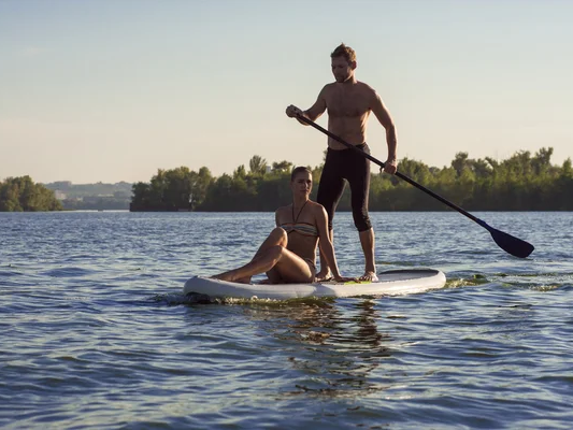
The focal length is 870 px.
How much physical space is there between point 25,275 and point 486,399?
434 inches

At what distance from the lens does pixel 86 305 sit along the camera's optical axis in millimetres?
10091

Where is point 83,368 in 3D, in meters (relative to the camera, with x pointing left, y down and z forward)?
(1.46, 1.10, 6.30)

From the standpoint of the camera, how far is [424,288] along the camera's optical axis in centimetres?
1140

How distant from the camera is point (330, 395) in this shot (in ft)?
18.1

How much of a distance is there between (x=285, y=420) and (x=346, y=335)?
2878 mm

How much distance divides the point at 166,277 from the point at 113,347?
7.38 meters

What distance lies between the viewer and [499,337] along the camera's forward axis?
7763 millimetres

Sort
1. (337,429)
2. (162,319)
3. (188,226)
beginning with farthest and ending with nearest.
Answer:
(188,226), (162,319), (337,429)

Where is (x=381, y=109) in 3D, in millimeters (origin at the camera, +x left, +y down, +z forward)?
(-1111, -1243, 10267)

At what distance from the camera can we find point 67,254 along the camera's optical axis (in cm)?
2189

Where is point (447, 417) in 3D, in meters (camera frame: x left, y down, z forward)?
(-0.93, 1.17, 5.05)

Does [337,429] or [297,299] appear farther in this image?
[297,299]

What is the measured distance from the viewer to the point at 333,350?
6994 mm

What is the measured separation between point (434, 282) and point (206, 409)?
6.96 meters

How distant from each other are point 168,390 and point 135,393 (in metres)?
0.21

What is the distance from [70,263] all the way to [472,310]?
10.6 metres

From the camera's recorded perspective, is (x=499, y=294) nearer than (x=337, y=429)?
No

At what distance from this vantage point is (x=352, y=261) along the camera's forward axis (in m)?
19.4

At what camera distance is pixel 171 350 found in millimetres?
6978

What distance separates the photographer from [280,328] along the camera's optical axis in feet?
26.6

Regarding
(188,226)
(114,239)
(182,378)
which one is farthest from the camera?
(188,226)

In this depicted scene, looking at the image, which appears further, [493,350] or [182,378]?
[493,350]
